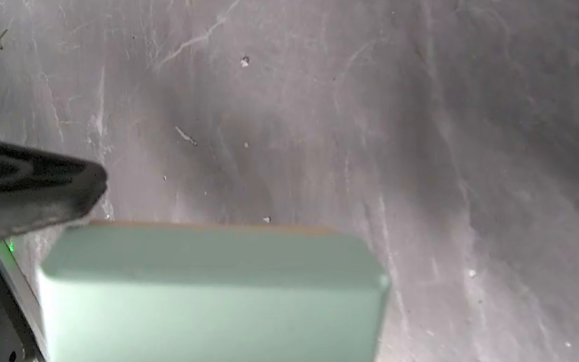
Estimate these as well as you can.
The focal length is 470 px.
What distance is the spot at [129, 111] from the camera at (cm)? Return JSON.
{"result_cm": 28.7}
What distance is the spot at [403, 30] from the camera at (cm)? Return JSON.
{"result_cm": 21.7}
What distance is the spot at [219, 286] from the camera at (cm)? Return JSON.
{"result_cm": 7.1}
What distance is the spot at [474, 118] from the camera at (cm)? Return JSON.
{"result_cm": 20.4}
What distance is the spot at [89, 77] from the camera at (cm)? Return JSON.
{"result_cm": 30.5}
What distance is the spot at [446, 208] from the camera at (cm)? Return JSON.
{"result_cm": 20.6}
